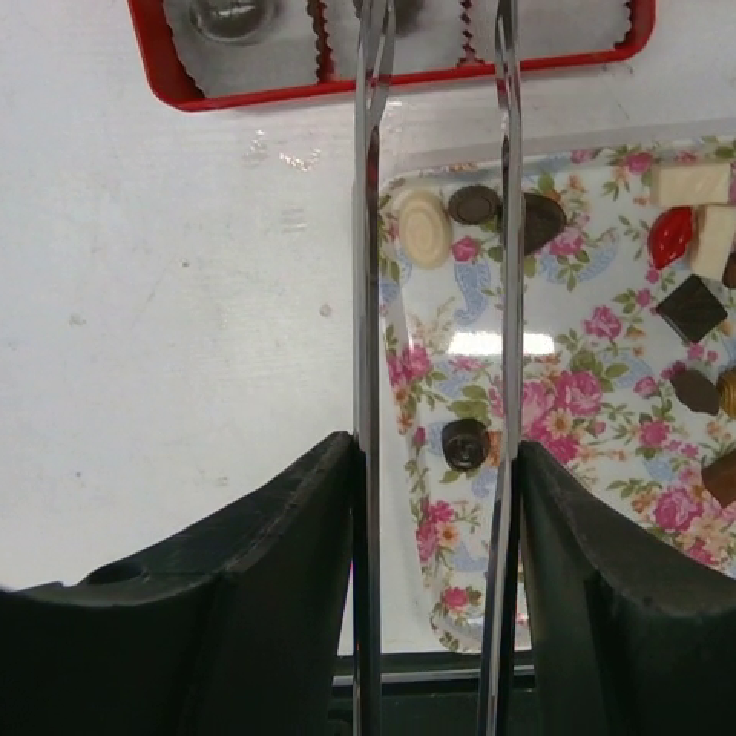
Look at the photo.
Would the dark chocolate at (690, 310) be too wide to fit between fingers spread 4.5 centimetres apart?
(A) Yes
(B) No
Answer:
(B) No
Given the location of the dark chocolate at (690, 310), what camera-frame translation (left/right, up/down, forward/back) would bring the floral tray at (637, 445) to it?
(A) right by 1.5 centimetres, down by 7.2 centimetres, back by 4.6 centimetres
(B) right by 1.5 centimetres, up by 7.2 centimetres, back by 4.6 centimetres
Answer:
(B) right by 1.5 centimetres, up by 7.2 centimetres, back by 4.6 centimetres
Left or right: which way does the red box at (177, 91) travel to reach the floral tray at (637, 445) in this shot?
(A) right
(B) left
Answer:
(A) right
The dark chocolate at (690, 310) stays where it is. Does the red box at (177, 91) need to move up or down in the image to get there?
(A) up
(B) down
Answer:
(B) down
